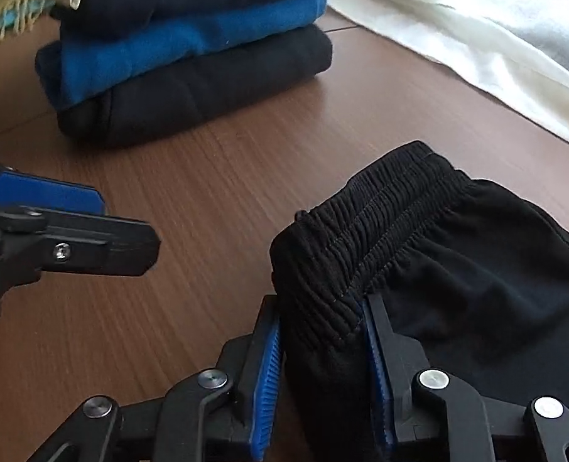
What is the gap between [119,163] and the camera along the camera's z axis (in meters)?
0.221

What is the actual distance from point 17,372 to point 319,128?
0.750ft

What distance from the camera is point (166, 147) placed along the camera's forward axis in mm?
231

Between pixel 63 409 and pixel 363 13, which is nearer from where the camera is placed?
pixel 63 409

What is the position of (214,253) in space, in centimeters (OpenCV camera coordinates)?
(-3.4, 1.1, 18.8)

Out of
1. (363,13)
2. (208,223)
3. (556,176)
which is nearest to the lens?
(208,223)

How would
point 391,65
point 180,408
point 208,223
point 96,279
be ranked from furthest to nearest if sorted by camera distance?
point 391,65, point 208,223, point 96,279, point 180,408

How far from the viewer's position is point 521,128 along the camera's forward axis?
27.0cm

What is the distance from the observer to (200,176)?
0.218 m

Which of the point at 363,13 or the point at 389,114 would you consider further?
the point at 363,13

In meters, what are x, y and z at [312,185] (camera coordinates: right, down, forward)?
(0.016, -0.026, 0.218)

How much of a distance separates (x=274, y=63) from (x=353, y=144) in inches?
3.06

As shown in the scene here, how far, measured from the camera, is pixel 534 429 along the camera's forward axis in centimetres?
5.8

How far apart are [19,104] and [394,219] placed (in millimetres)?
307

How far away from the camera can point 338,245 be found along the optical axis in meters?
0.134

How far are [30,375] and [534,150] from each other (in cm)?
35.5

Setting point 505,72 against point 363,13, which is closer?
point 505,72

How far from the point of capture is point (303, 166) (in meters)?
0.226

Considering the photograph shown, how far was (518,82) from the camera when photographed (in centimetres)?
30.3

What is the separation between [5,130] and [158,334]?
0.218 metres

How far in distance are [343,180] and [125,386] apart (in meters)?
0.159

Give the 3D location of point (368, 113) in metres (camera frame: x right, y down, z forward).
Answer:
(0.059, -0.083, 0.262)

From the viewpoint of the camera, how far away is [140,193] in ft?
0.685
